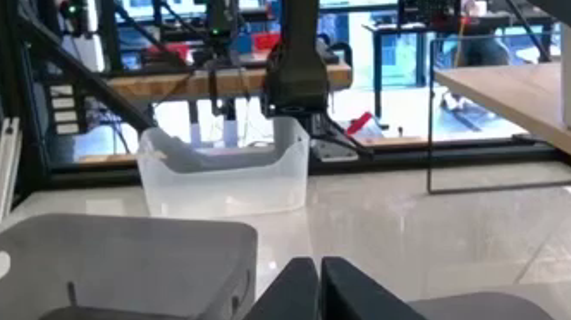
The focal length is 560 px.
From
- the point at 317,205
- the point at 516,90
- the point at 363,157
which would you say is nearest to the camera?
the point at 516,90

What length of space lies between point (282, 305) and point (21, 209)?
68.6 cm

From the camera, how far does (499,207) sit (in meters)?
0.64

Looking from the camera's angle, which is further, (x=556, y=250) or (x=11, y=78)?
(x=11, y=78)

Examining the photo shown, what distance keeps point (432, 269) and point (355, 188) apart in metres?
0.22

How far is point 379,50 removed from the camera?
3.02m

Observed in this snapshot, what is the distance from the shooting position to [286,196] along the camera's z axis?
644mm

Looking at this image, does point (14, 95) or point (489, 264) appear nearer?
point (489, 264)

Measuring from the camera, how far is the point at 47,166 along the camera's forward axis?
0.74 metres

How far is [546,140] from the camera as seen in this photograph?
0.40 meters

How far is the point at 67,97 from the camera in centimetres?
75.1

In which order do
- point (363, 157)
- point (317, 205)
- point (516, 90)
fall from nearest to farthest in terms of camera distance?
point (516, 90) < point (317, 205) < point (363, 157)

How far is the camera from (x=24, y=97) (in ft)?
2.32

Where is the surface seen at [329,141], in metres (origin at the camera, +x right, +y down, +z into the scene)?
(0.059, -0.023, 0.779)

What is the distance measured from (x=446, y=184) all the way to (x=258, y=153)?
23.8cm

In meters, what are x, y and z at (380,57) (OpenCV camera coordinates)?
(0.498, -0.529, 3.027)

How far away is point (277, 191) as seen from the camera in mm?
641

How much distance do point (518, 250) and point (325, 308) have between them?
493mm

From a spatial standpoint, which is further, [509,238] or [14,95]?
[14,95]

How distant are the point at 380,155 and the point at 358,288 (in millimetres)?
693

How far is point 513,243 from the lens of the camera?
55.1 centimetres

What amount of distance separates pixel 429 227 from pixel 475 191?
0.12m

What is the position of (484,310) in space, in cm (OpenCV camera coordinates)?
(10.4, 7.9, 29.4)
